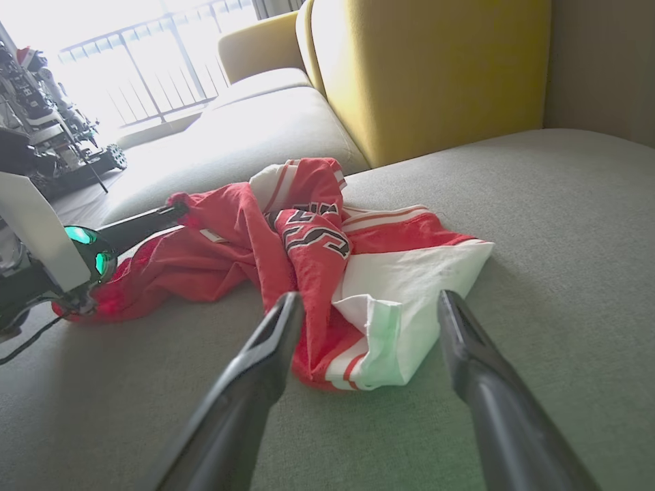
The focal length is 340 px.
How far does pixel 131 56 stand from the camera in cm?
320.4

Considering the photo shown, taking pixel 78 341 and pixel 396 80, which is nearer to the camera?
pixel 78 341

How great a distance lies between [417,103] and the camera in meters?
0.54

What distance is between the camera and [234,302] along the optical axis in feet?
0.90

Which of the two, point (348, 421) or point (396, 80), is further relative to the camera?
point (396, 80)

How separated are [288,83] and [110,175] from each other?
1.78 metres

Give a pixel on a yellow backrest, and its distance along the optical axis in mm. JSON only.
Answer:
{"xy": [431, 76], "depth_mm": 509}

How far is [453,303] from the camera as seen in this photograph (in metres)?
0.09

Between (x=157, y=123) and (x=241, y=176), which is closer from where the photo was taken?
(x=241, y=176)

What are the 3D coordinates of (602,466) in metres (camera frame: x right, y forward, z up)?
(0.116, 0.128, -0.094)

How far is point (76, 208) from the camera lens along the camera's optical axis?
7.240 feet

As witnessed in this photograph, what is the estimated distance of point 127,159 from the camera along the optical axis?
304.6 centimetres

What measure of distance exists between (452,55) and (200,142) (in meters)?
0.73

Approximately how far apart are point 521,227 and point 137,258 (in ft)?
1.06

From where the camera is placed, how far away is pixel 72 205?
7.498 ft

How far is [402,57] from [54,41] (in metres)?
3.87

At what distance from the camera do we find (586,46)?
0.43 meters

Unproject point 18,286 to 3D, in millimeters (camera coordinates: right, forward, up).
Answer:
(-196, 228, -26)
